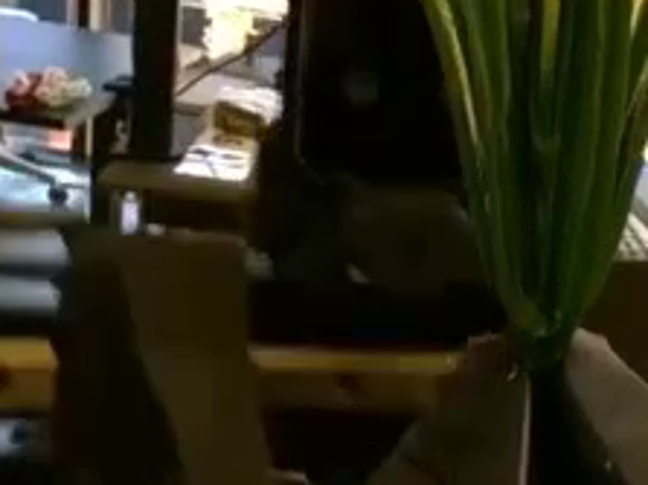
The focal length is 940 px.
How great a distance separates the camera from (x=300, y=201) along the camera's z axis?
0.624 feet

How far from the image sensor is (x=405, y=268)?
185 millimetres

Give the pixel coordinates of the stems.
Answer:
(539, 27)

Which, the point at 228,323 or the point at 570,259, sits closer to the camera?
the point at 570,259

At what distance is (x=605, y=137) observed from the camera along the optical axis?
93 millimetres

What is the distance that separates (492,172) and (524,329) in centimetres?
1.7

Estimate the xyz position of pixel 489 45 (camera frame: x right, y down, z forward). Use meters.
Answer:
(0.017, -0.020, 0.093)

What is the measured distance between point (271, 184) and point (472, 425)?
4.75 inches

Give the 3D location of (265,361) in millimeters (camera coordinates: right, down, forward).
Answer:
(-10, 22, 179)

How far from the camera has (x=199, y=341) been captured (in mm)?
155

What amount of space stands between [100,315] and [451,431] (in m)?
0.093

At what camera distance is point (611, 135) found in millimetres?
93

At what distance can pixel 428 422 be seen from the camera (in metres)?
0.079

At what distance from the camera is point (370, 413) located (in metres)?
0.177

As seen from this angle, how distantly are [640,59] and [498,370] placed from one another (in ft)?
0.113

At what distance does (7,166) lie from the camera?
3.566 metres
